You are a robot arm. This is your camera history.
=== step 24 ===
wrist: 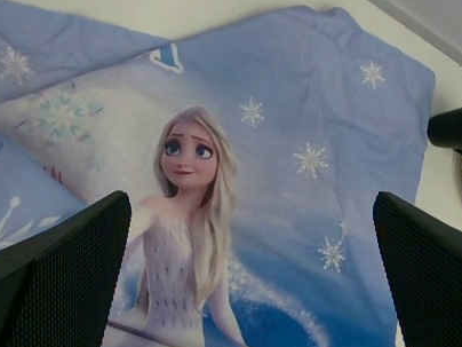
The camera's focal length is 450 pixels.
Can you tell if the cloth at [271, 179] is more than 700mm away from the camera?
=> No
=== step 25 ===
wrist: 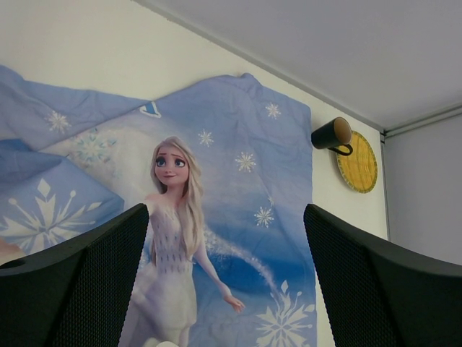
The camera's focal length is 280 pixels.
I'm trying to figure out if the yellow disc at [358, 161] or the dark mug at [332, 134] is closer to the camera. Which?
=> Looks like the dark mug.
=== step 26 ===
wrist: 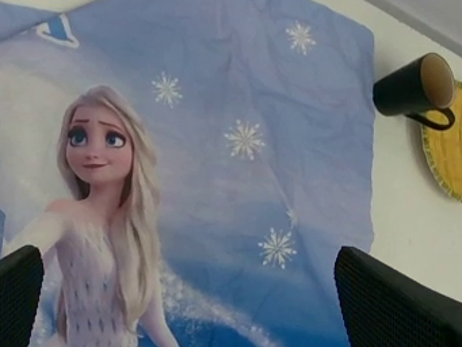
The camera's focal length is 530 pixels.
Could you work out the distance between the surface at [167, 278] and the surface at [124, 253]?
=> Around 47mm.
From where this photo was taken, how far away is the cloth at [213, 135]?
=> Somewhere near 526mm.
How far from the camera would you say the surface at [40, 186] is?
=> Looks like 424mm.
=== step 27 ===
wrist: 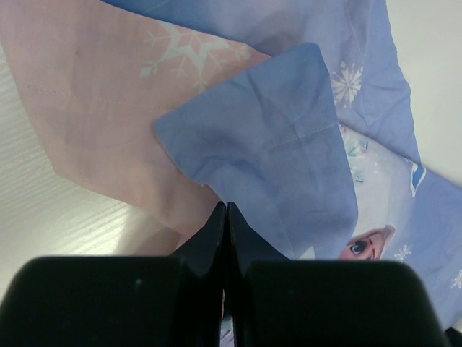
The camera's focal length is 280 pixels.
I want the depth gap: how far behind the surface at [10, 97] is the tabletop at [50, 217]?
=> About 29mm further away.
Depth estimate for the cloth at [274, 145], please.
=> The cloth at [274, 145] sits about 180mm away.
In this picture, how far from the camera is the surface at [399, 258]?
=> I'd say 343mm.
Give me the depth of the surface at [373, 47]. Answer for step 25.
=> The surface at [373, 47] sits about 618mm away.
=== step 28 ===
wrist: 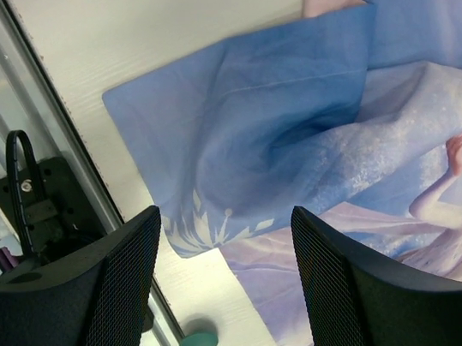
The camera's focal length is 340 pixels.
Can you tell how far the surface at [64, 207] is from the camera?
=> The camera is 310mm from the surface at [64, 207].
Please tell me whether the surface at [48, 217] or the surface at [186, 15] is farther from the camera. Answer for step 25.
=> The surface at [186, 15] is deeper.
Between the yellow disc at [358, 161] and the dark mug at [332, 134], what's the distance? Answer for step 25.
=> Close to 197mm.
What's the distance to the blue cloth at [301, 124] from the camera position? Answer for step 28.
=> 293mm from the camera.
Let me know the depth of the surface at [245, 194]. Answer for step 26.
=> 532mm from the camera.
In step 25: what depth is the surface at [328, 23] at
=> I'd say 568mm.
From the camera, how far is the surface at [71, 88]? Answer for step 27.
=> Roughly 150mm from the viewpoint.
